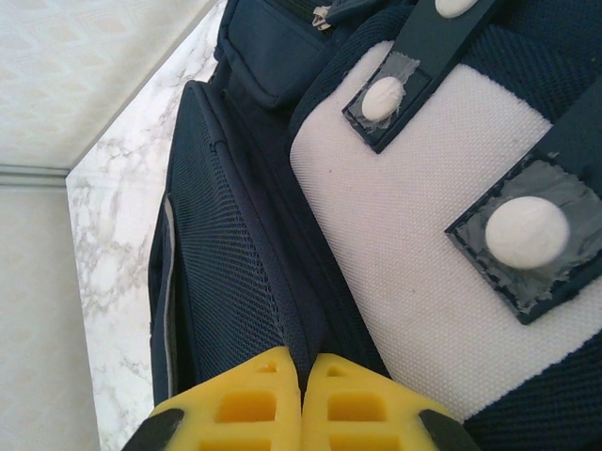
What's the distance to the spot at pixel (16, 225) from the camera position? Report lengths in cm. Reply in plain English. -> Roughly 64.1 centimeters from the viewpoint.
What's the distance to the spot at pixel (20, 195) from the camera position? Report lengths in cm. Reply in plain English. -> Roughly 65.3 centimeters from the viewpoint.
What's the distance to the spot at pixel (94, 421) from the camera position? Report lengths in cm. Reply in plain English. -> Roughly 66.9 centimeters from the viewpoint.
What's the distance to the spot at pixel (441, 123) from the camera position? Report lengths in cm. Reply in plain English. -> Roughly 9.6 centimeters from the viewpoint.
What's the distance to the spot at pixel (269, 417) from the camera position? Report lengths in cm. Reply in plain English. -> Roughly 7.1 centimeters from the viewpoint.
